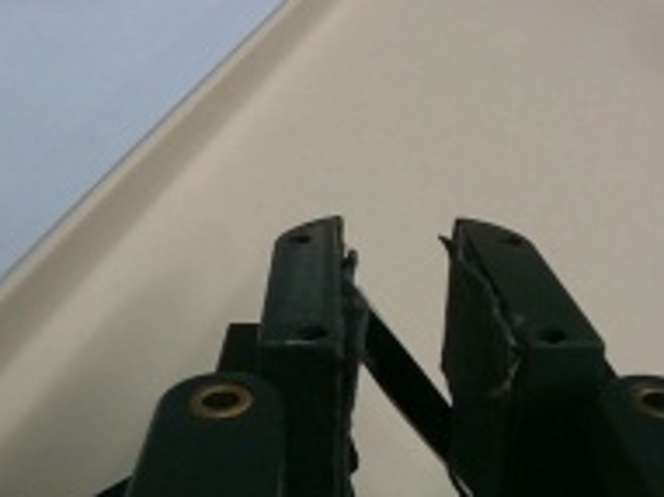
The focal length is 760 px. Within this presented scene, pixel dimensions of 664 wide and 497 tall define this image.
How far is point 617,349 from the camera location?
19.1cm

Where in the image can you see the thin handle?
(408,373)

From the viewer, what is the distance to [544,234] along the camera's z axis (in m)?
0.207

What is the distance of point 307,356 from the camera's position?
0.074 m

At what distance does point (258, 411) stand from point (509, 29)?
0.744ft

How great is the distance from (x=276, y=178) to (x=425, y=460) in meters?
0.074

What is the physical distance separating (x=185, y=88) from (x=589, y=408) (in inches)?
5.76

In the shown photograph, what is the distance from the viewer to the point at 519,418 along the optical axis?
2.98 inches

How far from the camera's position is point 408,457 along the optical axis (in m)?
0.150

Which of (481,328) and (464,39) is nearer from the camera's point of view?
(481,328)

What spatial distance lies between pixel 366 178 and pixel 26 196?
0.082m

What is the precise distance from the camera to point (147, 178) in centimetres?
16.0

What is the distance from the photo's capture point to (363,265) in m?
0.175

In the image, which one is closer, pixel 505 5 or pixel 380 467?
pixel 380 467

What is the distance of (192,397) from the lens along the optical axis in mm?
71

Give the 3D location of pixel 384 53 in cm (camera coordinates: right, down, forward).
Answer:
(1.6, -5.8, 22.8)

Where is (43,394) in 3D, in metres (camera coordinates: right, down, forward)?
(-0.050, 0.025, 0.129)

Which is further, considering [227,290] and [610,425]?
[227,290]
